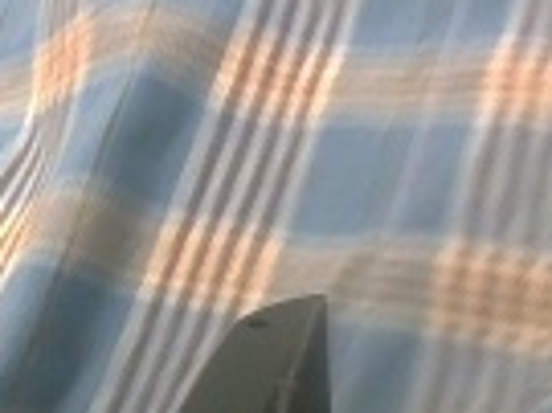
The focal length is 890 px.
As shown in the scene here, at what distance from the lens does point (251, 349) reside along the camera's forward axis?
0.094 meters

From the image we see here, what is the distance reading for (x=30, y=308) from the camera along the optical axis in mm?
162

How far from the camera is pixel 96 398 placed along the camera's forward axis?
0.155 meters

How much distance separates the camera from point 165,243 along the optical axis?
0.554 ft
